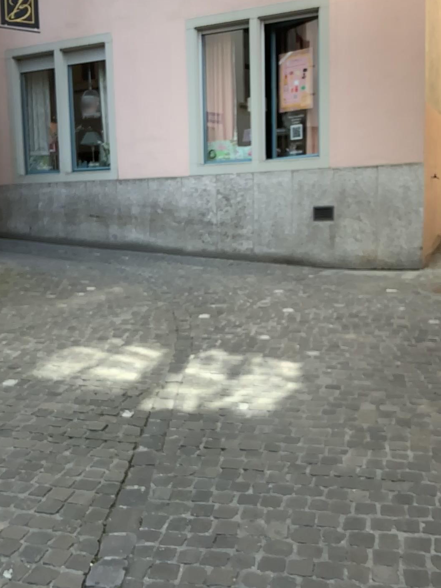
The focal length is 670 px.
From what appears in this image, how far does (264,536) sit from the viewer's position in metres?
2.50

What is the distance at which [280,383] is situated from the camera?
164 inches

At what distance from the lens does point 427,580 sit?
2.19 metres

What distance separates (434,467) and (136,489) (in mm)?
1302

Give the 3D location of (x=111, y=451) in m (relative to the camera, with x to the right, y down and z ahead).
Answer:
(-0.53, 0.77, 3.27)

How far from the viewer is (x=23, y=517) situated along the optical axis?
2683 mm

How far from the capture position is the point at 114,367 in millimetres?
4553

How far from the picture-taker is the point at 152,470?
3071mm

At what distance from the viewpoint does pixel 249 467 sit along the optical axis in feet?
10.0

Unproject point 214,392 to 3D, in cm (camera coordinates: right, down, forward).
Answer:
(-3, 60, 406)

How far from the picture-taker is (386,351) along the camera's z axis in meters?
4.70

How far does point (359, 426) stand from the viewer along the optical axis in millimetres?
3441

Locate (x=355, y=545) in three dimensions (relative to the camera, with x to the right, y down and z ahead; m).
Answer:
(0.48, 0.90, 2.40)
